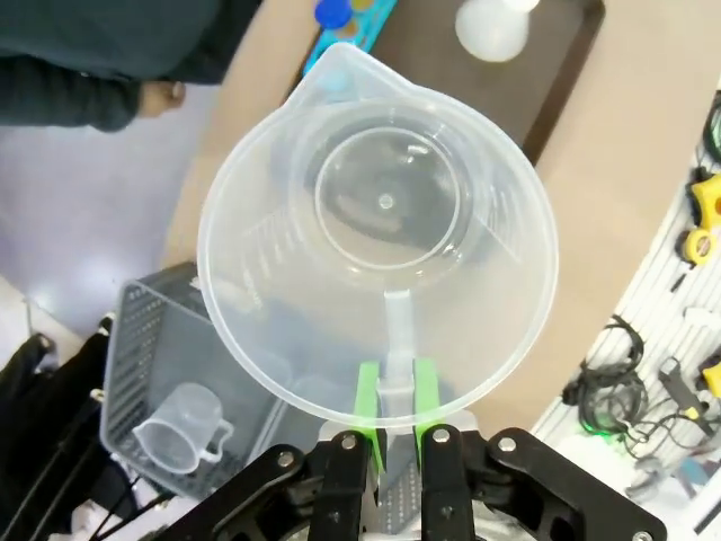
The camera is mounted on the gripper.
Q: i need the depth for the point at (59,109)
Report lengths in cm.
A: ~43 centimetres.
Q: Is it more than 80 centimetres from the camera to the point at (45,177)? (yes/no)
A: Yes.
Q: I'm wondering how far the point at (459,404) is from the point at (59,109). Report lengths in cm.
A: ~63 centimetres.
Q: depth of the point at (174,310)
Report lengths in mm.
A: ~547 millimetres.
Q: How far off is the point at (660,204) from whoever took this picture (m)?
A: ~0.44 metres.
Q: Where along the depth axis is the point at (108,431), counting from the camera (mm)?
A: ~493 millimetres.
